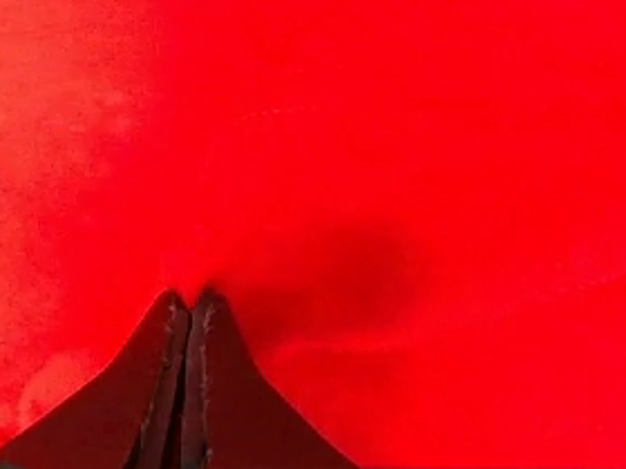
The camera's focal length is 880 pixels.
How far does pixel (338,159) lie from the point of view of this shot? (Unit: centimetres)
17.6 centimetres
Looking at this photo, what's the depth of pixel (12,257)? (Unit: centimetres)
19.4 centimetres
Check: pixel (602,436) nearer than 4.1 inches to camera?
No
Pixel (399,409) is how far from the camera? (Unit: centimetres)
19.5 centimetres
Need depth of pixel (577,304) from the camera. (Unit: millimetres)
182 millimetres
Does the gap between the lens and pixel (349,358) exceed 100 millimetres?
Yes
